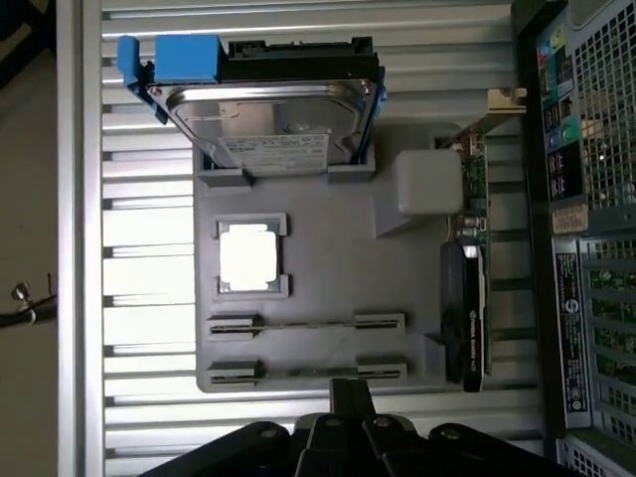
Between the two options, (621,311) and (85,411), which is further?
(85,411)

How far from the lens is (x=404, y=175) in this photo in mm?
172

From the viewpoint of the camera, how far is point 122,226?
31.8 cm

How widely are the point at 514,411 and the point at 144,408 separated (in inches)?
11.64

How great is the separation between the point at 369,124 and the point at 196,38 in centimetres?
9.7

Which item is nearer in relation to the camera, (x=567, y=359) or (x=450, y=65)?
(x=567, y=359)

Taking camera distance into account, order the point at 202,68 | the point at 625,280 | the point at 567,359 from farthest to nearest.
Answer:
1. the point at 567,359
2. the point at 625,280
3. the point at 202,68

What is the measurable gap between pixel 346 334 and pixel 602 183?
20.1 centimetres

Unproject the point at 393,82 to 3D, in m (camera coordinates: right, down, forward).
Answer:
(0.064, -0.135, 0.327)

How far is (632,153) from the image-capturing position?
0.221m

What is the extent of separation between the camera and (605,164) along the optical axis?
0.241m

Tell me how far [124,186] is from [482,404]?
340 mm

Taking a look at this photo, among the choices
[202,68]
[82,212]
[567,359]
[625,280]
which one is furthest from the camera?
[82,212]

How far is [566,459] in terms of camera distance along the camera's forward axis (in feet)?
0.954

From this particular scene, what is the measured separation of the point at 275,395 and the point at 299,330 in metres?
0.056

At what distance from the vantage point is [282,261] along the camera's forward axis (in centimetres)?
30.7

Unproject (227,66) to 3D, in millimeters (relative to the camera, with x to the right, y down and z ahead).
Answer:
(-38, -75, 164)

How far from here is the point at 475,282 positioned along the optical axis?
9.16 inches

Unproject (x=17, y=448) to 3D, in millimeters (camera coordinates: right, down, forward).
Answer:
(-887, 609, 1148)

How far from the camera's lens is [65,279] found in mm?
314

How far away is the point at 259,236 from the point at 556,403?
258 millimetres

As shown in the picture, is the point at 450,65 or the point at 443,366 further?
the point at 450,65

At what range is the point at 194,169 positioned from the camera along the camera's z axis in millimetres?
316
